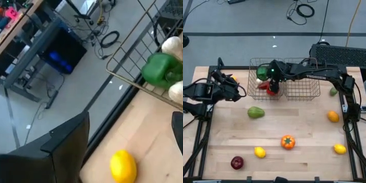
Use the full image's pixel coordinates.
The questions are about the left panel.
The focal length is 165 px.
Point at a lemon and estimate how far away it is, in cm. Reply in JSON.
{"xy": [123, 164], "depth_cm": 30.8}
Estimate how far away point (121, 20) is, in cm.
228.9
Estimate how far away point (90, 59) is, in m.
2.273
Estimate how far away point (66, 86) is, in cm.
230.1
